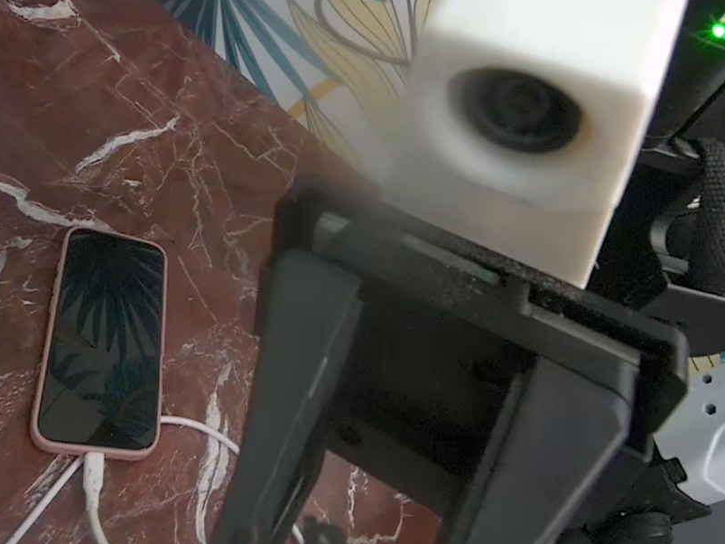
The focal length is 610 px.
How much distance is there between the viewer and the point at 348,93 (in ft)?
2.30

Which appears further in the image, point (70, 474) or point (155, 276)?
point (155, 276)

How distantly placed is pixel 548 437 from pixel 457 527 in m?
0.02

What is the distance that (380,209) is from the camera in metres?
0.16

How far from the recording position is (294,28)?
670 mm

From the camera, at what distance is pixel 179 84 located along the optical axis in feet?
1.87

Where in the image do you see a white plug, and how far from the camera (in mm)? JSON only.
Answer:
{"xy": [93, 471], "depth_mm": 337}

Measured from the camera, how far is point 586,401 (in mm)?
131

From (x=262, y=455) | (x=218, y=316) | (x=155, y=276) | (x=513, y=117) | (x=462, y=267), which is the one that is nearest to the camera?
(x=513, y=117)

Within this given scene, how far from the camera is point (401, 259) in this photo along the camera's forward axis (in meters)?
0.14

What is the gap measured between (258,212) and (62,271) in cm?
19.7

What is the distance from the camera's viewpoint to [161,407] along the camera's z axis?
1.246 feet

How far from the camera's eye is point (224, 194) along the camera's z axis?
1.741 ft

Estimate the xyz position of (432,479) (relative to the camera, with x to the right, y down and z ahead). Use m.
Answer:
(0.017, 0.050, 0.171)

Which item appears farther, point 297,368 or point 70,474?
point 70,474

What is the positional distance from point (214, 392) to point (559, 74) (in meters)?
0.38

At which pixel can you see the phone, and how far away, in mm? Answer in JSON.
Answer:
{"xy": [100, 355], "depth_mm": 374}

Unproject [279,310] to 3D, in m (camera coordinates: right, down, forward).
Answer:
(-0.019, 0.008, 0.134)
